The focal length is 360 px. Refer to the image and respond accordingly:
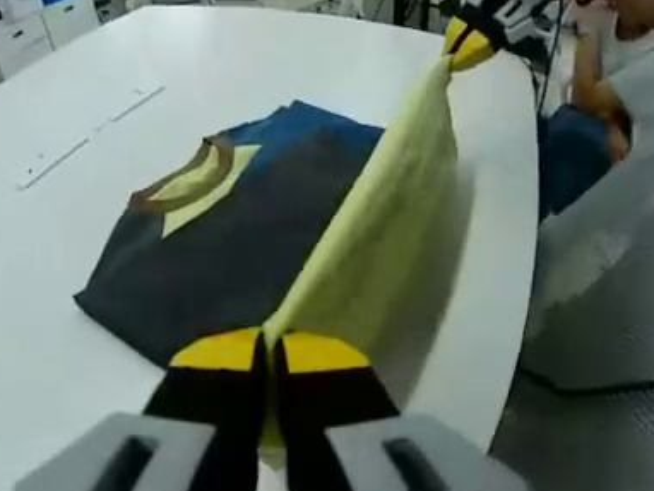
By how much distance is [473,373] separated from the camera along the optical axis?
9.70 inches

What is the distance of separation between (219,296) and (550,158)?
836 mm

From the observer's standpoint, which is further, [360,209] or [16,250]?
[16,250]

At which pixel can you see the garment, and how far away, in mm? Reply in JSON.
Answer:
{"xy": [231, 231], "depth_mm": 319}

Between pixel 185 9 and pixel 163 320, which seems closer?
pixel 163 320

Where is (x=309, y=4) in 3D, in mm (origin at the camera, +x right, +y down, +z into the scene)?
(-109, -2622, 3331)

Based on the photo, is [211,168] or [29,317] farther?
[211,168]

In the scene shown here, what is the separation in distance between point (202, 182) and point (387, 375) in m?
0.263

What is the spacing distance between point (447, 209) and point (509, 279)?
96 mm

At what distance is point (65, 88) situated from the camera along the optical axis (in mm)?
537

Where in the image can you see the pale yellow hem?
(386,206)

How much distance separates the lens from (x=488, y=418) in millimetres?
224

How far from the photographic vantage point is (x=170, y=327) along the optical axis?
25.7 centimetres

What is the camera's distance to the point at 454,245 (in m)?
0.321

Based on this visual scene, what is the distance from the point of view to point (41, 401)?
0.671 feet

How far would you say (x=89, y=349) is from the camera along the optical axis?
0.242 m

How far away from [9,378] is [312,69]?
592 millimetres

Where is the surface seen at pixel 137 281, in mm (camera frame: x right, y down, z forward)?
(-159, 36, 278)

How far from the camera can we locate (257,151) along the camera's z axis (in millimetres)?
390
